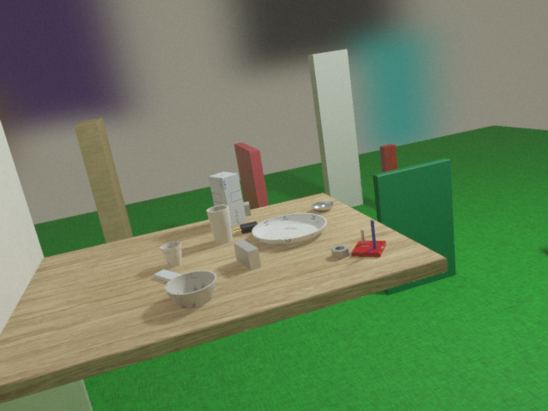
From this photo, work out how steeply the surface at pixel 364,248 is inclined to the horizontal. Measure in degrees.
1 deg.

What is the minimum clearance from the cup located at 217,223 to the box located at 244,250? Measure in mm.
120 mm.

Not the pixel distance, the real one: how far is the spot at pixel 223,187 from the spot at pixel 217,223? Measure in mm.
142 mm.

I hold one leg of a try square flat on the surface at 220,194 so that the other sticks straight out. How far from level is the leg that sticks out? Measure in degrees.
0 deg.

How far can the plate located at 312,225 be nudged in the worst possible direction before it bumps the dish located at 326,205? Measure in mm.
63 mm.

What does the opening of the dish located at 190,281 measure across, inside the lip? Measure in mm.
92 mm.

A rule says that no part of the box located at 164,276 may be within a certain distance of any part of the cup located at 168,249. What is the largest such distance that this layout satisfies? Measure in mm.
26 mm.

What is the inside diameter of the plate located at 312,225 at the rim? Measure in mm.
178 mm.

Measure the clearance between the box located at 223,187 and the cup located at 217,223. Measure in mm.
75 mm.

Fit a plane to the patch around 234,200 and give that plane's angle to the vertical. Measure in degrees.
0 deg.

